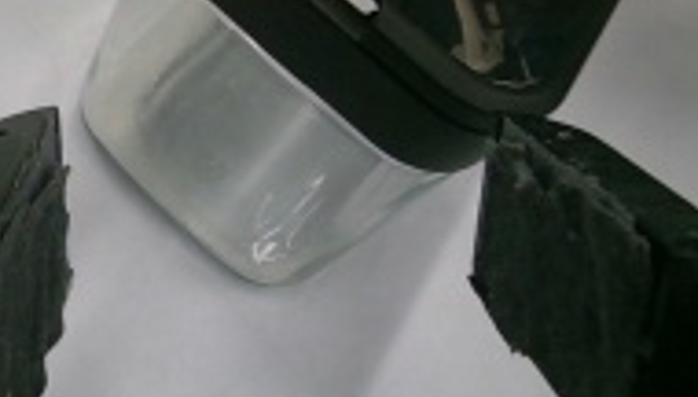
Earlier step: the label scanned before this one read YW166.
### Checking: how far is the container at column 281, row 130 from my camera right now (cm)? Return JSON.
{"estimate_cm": 14.3}

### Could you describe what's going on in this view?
A clear container with a black rim and a dark lid or top part sits on a plain, pale surface. Dark, rough-edged gripper fingers show at the left and right sides of the view. The picture is somewhat blurry, and there are soft shadows on the surface.

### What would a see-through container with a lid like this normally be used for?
Storing food or small items.

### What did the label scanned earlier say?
The label scanned earlier read YW166.

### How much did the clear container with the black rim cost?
Can't tell from the photo.

